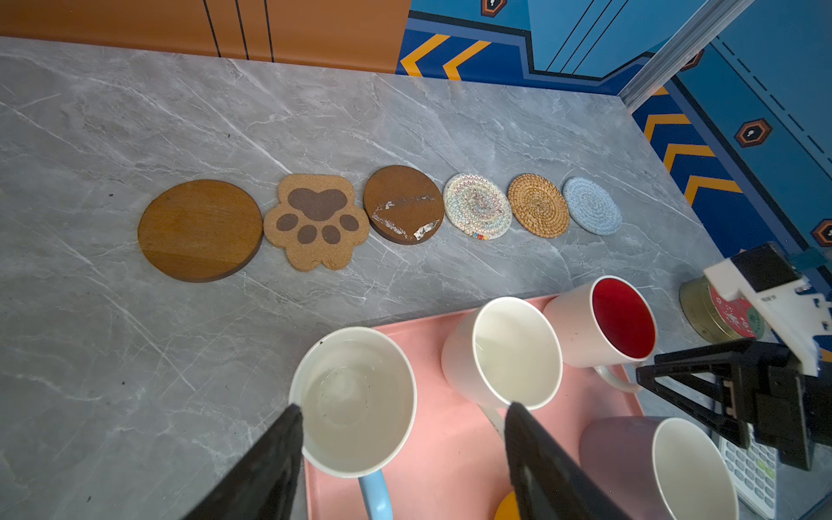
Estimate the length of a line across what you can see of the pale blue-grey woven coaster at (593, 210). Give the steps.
Physical span ≈ 10.7 cm
Edges: (570, 178), (610, 234)
Span in pixels = √((610 - 570)² + (234 - 178)²) = 69 px
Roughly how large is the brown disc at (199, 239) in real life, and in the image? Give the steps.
Physical span ≈ 10.9 cm
Edges: (199, 180), (199, 281)
Span in pixels = 281 - 180 = 101 px
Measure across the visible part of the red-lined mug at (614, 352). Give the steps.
Physical span ≈ 13.0 cm
Edges: (585, 284), (631, 392)
Span in pixels = √((631 - 585)² + (392 - 284)²) = 117 px
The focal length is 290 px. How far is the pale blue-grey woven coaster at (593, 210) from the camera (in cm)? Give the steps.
Depth = focal length × physical span / span in pixels = 290 × 10.7 / 69 = 45.0 cm
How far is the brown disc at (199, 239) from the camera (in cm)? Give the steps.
Depth = focal length × physical span / span in pixels = 290 × 10.9 / 101 = 31.3 cm
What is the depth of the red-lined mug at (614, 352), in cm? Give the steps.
Depth = focal length × physical span / span in pixels = 290 × 13.0 / 117 = 32.2 cm
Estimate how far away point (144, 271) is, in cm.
28.2
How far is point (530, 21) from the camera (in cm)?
50.5
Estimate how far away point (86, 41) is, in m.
0.380
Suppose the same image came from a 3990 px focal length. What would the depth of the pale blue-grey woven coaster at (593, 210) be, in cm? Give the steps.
Depth = focal length × physical span / span in pixels = 3990 × 10.7 / 69 = 618.7 cm
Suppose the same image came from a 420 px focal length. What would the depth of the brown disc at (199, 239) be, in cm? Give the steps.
Depth = focal length × physical span / span in pixels = 420 × 10.9 / 101 = 45.3 cm
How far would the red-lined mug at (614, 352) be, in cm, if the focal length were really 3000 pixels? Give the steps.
Depth = focal length × physical span / span in pixels = 3000 × 13.0 / 117 = 333.3 cm
